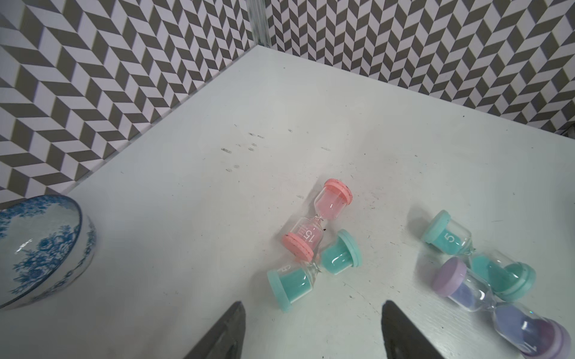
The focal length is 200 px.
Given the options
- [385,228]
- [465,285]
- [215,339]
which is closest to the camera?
[215,339]

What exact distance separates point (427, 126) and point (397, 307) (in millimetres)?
375

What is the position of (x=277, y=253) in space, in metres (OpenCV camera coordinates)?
(-0.029, 0.078, 0.255)

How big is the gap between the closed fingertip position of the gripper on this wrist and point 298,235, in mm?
135

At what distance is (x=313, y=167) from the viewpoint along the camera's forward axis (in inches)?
12.76

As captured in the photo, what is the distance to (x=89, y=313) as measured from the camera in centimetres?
23.0

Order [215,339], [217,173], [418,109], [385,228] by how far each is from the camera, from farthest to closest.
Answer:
[418,109], [217,173], [385,228], [215,339]

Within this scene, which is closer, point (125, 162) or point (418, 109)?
point (125, 162)

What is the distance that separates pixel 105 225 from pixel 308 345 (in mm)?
312

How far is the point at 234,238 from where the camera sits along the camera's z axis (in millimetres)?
267

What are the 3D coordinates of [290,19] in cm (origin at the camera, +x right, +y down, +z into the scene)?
(-2.8, -41.9, 53.0)

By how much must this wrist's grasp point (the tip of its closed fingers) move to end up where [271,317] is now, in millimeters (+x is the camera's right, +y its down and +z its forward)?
(-32, 82, 126)

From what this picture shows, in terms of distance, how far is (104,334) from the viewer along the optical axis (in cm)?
21.8

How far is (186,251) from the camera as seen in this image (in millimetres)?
260

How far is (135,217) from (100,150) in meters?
0.172

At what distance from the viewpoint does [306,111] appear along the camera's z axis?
15.50 inches

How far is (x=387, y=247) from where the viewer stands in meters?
0.258

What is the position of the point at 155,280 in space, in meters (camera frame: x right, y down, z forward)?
(-0.177, 0.105, 0.244)

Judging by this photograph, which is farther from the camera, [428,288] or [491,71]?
[491,71]

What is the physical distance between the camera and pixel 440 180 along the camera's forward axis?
30.7 cm

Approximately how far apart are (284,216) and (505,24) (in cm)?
48.7

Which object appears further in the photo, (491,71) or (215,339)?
(491,71)

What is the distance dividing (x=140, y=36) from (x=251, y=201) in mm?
338

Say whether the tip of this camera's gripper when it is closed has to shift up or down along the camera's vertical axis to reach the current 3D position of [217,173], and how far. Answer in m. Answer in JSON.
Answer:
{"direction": "up", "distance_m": 0.073}

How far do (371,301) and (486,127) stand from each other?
1.207 ft

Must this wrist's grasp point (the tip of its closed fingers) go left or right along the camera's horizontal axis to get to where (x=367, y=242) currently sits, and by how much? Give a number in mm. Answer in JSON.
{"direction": "right", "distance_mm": 86}

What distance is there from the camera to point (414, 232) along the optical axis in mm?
267
